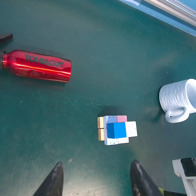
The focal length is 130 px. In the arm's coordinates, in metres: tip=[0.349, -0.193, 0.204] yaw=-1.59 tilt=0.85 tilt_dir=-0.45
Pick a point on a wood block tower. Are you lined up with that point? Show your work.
Wood block tower: at (116, 130)
Spot straight below the gripper: (54, 146)
Gap right in the image ~ 0.110 m
Gap up in the image ~ 0.028 m
Image right, in the arm's axes = (cos(yaw), sin(yaw)) = (cos(-1.59), sin(-1.59)) = (-0.019, -1.000)
Image up, in the arm's axes = (-sin(yaw), cos(yaw)) = (1.000, -0.019)
Move = gap right * image right + gap up * image up = 0.110 * (-0.019, -1.000) + 0.028 * (1.000, -0.019) = (0.026, -0.111) m
New position = tip + move = (0.349, -0.193) + (0.026, -0.111) = (0.375, -0.304) m
Length of the move = sqrt(0.026**2 + (-0.111)**2) = 0.114 m
Lined up (within 0.02 m)? 0.114 >= 0.02, so no
